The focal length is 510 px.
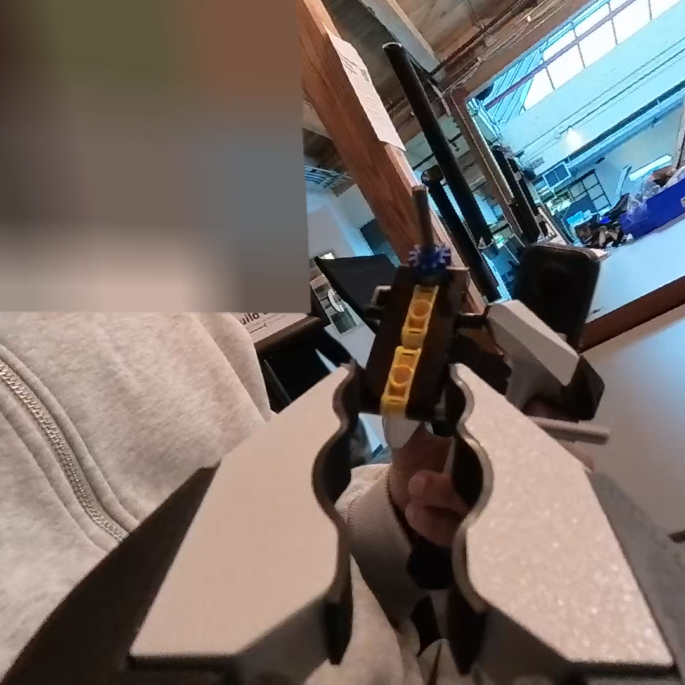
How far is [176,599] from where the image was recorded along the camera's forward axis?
69mm

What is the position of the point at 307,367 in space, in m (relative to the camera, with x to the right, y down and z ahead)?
(-0.051, 0.051, 0.891)

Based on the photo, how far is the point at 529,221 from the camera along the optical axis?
4.957ft

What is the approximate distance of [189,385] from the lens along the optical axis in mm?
293

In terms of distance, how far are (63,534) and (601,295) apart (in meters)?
0.898

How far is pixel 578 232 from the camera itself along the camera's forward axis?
3.644m

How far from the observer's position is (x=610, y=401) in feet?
1.462

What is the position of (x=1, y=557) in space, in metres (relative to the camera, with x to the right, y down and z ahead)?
(-0.110, 0.072, 0.174)

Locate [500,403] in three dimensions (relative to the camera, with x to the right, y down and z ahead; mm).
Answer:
(36, 14, 109)

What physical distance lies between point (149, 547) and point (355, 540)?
253mm

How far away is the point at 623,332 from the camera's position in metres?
0.667

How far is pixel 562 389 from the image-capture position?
19.7 cm

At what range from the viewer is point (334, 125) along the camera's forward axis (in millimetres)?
2007

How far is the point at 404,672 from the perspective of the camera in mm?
217

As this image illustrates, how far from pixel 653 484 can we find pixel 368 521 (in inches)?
6.75
